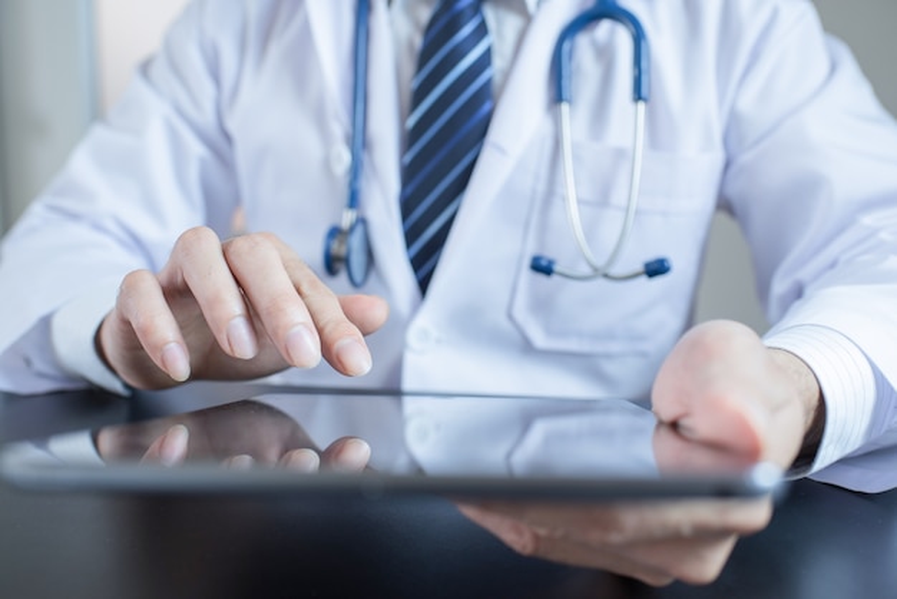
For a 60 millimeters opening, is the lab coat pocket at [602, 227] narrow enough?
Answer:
nope
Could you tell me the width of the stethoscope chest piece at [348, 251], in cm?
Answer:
4.3
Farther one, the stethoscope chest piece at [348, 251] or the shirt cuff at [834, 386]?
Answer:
stethoscope chest piece
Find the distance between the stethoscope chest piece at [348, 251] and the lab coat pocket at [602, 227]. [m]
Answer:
0.182
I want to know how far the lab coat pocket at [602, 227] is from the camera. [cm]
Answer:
93.5
